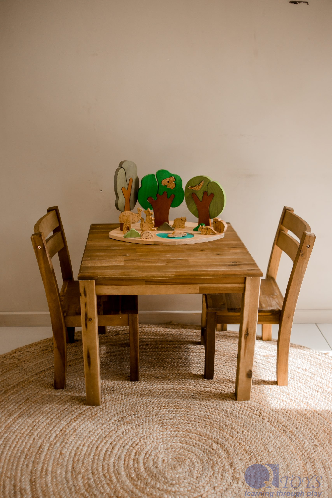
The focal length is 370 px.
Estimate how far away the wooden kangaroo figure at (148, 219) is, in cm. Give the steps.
Edge pixels: (148, 208), (147, 230)
True span ≈ 10.5 cm
Span in pixels = √((148 − 147)² + (230 − 208)²) = 22 px
Distance = focal length × true span ÷ span in pixels = 370 × 10.5 ÷ 22 = 176.6 cm
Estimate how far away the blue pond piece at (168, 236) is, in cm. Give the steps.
Edge pixels: (157, 236), (194, 236)
True span ≈ 17.3 cm
Span in pixels = 194 − 157 = 37 px
Distance = focal length × true span ÷ span in pixels = 370 × 17.3 ÷ 37 = 173.0 cm
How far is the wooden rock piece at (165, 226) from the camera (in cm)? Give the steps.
Edge pixels: (156, 228), (173, 228)
True span ≈ 8.3 cm
Span in pixels = 173 − 156 = 17 px
Distance = focal length × true span ÷ span in pixels = 370 × 8.3 ÷ 17 = 180.6 cm
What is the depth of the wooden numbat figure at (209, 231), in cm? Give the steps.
Edge pixels: (200, 232), (217, 232)
True span ≈ 8.0 cm
Span in pixels = 217 − 200 = 17 px
Distance = focal length × true span ÷ span in pixels = 370 × 8.0 ÷ 17 = 174.1 cm
